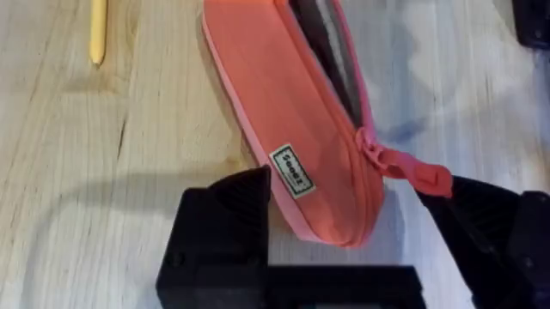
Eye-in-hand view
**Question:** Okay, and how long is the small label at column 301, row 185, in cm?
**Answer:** It measures roughly 3.5 cm.

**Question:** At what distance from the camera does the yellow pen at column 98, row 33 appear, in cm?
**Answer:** About 24.5 cm.

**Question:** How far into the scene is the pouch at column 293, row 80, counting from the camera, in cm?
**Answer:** Approximately 20.5 cm.

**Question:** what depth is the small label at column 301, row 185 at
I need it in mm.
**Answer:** Depth: 209 mm.

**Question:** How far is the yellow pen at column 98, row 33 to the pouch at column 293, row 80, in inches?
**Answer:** I get 6.4 in.

